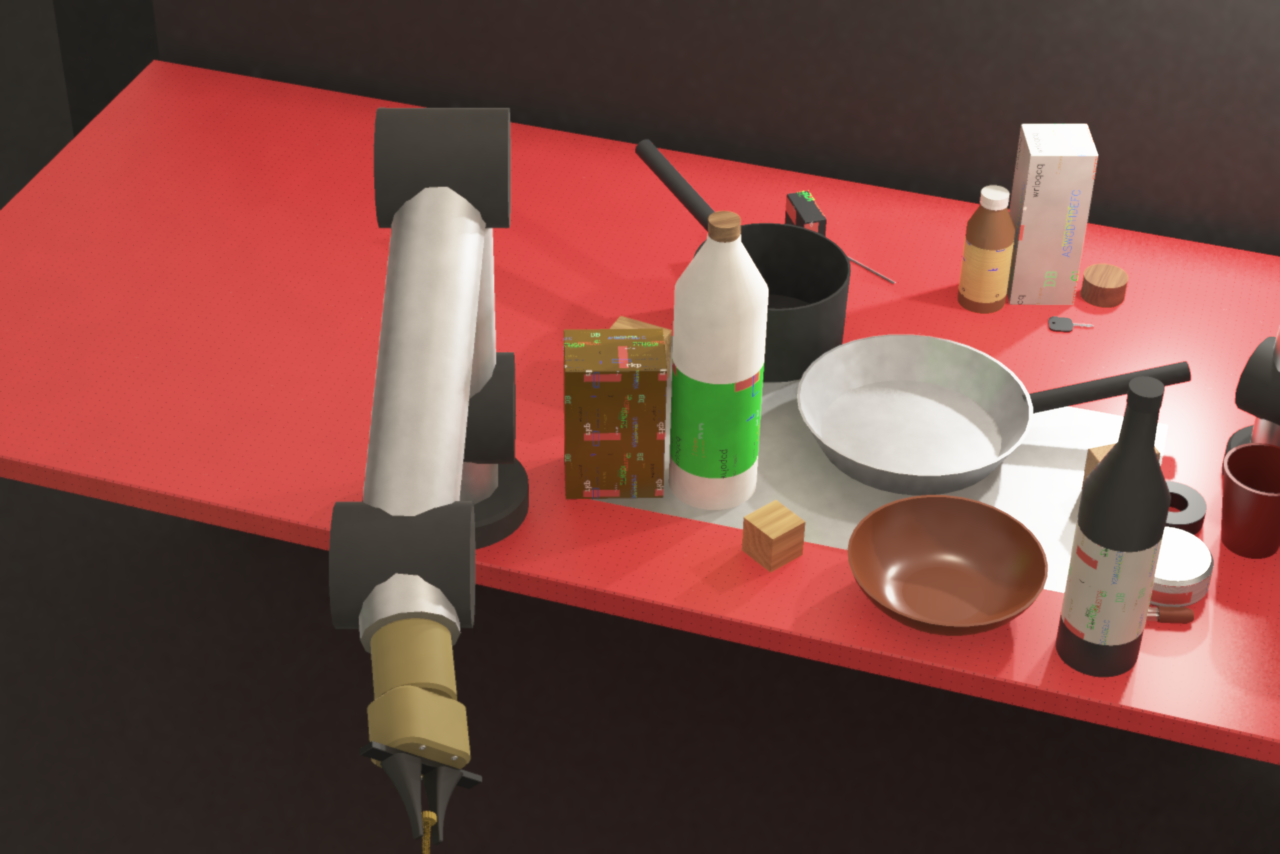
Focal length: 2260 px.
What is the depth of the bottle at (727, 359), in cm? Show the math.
True size ≈ 8.6 cm
Opposite edges: (672, 358), (763, 361)
Size in pixels = √((763 - 672)² + (361 - 358)²) = 91 px
Depth = focal length · true size / size in pixels = 2260 · 8.6 / 91 = 213.6 cm
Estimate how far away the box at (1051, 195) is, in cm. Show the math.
True size ≈ 20.4 cm
Opposite edges: (1037, 304), (1061, 124)
Size in pixels = √((1061 - 1037)² + (304 - 124)²) = 182 px
Depth = focal length · true size / size in pixels = 2260 · 20.4 / 182 = 253.3 cm
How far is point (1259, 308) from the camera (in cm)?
252.9
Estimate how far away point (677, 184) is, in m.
2.510
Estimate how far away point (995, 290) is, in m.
2.494
